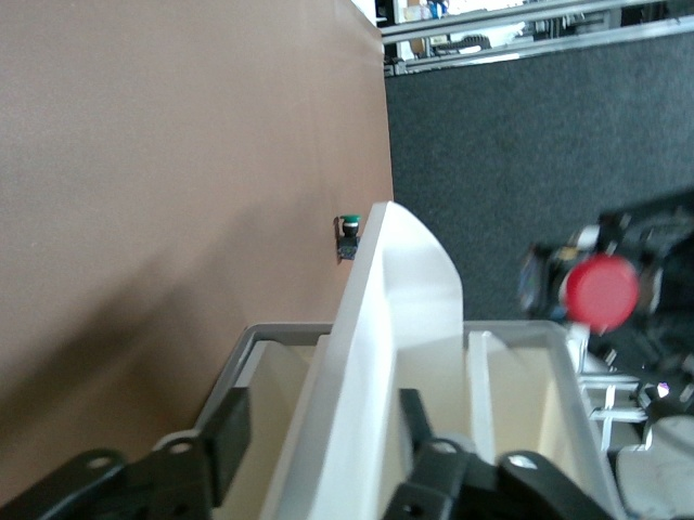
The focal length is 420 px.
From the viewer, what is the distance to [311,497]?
12.2 cm

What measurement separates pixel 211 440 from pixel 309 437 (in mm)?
31

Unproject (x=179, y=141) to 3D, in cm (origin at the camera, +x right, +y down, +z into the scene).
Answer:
(-13.4, -9.7, 32.9)

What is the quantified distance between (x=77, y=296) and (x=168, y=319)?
0.080 m

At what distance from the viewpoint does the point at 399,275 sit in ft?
1.000

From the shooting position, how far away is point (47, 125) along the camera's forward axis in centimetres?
22.2

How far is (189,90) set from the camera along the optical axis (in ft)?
1.130

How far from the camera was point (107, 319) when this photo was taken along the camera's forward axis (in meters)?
0.255

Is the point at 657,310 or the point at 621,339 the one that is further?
the point at 621,339

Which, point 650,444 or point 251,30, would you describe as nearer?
point 650,444

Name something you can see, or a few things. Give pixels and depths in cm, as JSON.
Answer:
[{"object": "red button", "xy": [603, 293], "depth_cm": 31.2}]

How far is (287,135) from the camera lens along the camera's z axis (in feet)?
1.796

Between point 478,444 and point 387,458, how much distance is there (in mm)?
61

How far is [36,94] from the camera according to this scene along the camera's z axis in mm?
216

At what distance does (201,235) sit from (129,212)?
0.081 m

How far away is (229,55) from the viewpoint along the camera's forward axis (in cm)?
40.9

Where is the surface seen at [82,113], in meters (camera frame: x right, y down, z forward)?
(-0.156, -0.089, 0.243)

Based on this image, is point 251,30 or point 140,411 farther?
point 251,30
